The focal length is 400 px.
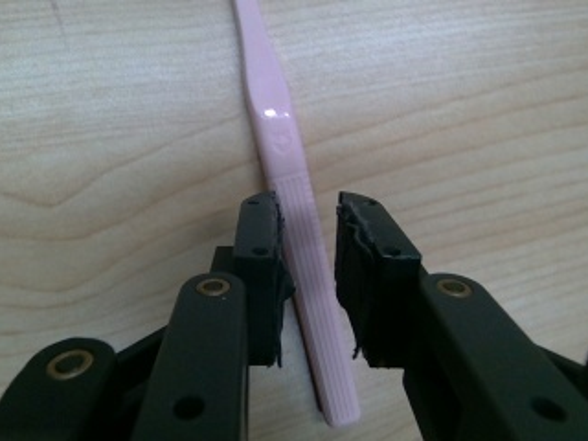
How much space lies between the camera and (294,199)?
0.120m

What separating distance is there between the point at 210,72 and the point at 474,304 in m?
0.089

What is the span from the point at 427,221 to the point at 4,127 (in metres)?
0.128

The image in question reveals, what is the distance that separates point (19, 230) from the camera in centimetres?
10.5

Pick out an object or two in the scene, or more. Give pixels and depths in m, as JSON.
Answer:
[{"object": "toothbrush", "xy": [283, 157], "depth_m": 0.118}]

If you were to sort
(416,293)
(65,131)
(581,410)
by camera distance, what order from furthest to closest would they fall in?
1. (65,131)
2. (416,293)
3. (581,410)

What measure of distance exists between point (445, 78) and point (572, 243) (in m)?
0.077

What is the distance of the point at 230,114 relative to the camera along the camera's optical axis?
0.115m

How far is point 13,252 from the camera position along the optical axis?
0.346ft

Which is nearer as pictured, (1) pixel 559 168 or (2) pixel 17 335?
(2) pixel 17 335

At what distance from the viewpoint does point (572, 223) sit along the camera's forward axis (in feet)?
0.485

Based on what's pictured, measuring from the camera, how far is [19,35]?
0.099 meters

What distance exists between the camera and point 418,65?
12.6cm

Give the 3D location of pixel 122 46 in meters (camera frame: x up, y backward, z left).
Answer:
(0.047, -0.105, 0.047)

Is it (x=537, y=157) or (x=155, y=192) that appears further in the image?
(x=537, y=157)

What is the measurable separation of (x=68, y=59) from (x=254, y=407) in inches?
4.61

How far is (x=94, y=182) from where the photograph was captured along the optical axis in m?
0.108

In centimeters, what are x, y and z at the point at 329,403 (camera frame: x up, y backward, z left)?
(-5.9, -13.0, -1.1)
